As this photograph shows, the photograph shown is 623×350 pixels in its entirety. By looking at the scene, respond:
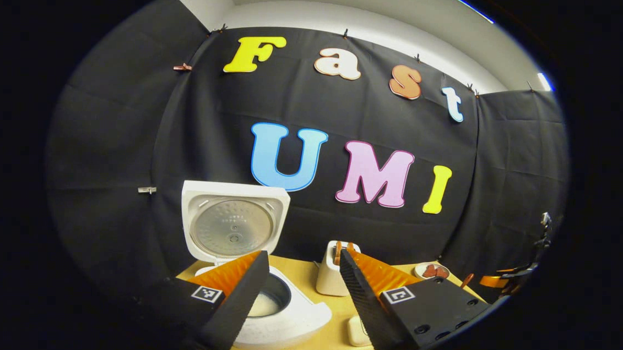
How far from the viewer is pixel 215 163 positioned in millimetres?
682

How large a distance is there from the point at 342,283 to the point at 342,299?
0.11 meters

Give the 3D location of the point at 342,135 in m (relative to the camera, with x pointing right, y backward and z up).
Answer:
(0.133, -0.725, 0.190)

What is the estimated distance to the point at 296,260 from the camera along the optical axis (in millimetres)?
697

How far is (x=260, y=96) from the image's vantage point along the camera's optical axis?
68.5cm

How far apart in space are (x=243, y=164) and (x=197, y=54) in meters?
0.82

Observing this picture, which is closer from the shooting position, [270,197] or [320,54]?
[270,197]

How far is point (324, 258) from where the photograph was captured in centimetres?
54.6

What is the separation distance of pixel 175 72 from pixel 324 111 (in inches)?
32.14

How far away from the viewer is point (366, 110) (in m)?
0.72

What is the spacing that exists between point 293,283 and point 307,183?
454 millimetres

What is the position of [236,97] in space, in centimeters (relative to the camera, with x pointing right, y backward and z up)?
(-33.6, -67.4, 40.2)

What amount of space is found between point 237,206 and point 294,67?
2.456 feet

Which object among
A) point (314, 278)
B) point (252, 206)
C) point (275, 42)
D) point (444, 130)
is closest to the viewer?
point (252, 206)

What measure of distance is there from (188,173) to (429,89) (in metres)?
1.36

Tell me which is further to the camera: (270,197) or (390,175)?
(390,175)

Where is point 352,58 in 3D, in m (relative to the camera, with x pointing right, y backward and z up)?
(0.221, -0.703, 0.678)

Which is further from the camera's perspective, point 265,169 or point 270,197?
point 265,169

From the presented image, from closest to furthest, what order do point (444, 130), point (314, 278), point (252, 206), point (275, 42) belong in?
point (252, 206) < point (314, 278) < point (275, 42) < point (444, 130)

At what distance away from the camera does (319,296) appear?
45.9 cm

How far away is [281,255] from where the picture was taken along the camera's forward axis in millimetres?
733

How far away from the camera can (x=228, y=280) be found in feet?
0.28

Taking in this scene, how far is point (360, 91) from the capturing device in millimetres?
718
